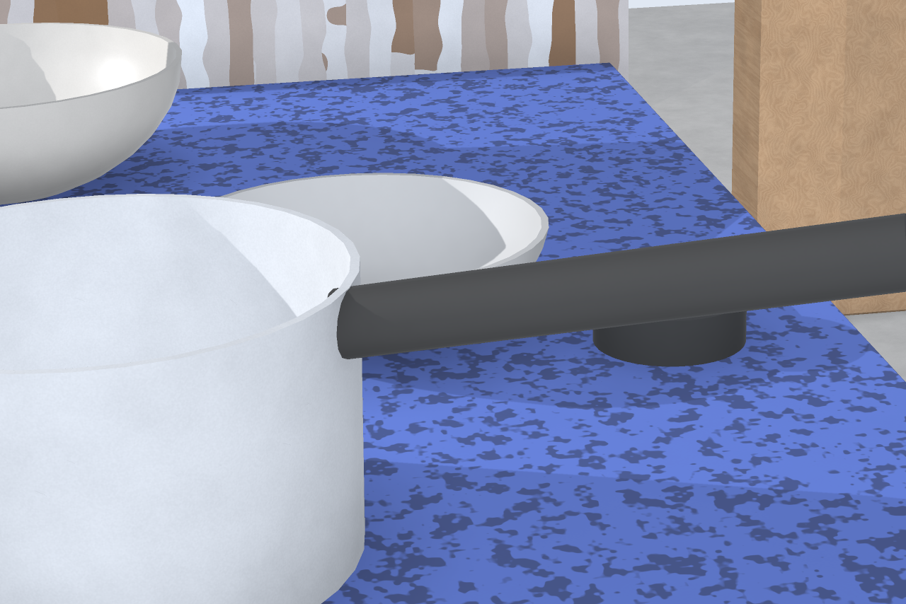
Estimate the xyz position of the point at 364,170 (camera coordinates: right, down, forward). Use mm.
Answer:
(-46, -68, 1106)

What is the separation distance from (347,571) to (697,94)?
392.3 centimetres

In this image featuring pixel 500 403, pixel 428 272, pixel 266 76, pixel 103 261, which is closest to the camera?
pixel 103 261

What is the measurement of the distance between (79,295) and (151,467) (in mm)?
164

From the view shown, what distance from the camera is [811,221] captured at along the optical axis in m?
3.164

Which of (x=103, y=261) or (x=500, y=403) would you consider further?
(x=500, y=403)

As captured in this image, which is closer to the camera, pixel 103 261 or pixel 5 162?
pixel 103 261

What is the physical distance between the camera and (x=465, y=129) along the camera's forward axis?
117.7 cm

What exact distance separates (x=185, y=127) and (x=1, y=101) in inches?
4.01

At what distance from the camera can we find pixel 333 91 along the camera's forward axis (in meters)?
1.265

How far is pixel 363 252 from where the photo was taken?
0.938 m

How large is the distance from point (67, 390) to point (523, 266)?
0.138m

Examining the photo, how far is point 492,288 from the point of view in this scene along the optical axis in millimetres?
624

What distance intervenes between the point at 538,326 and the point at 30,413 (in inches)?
5.80

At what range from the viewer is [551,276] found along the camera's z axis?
619 mm

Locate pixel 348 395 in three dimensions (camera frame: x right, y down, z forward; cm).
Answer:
(-3.2, 2.9, 65.3)

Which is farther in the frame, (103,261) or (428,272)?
(428,272)

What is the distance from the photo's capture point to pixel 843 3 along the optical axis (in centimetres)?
306.0

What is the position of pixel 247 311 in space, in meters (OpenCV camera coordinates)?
(-0.071, 0.003, 0.742)

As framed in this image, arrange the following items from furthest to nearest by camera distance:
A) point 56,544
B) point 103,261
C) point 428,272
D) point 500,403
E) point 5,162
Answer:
point 5,162 → point 428,272 → point 500,403 → point 103,261 → point 56,544

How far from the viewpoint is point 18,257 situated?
2.423ft

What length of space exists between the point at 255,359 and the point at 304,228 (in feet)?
0.370

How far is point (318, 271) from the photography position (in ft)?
2.330
